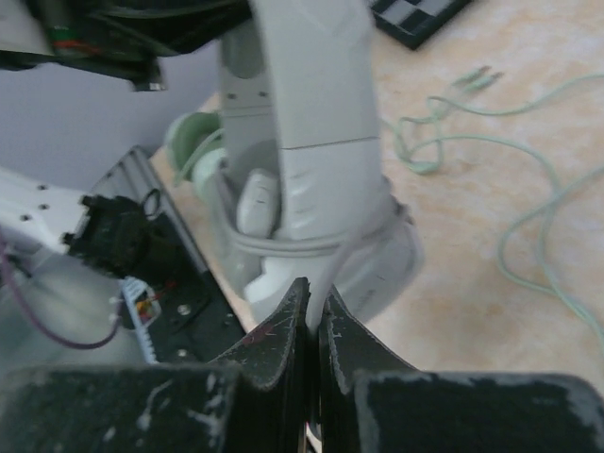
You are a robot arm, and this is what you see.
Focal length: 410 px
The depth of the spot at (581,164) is 0.364 metres.
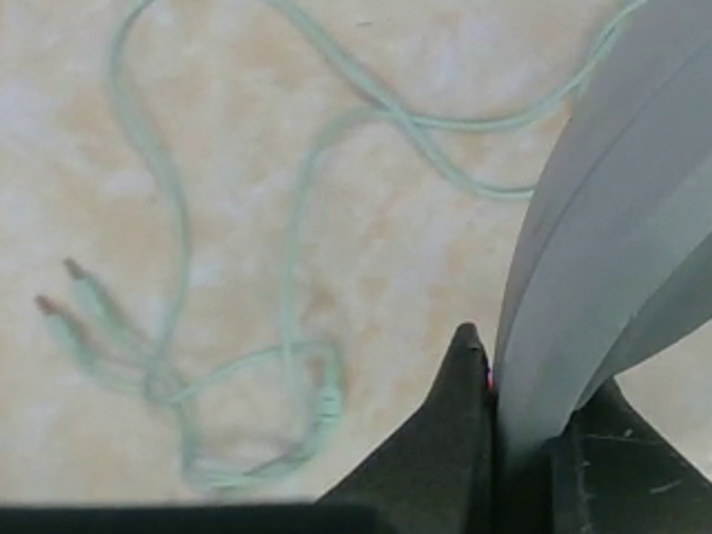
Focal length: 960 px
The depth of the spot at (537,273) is 0.101 metres.
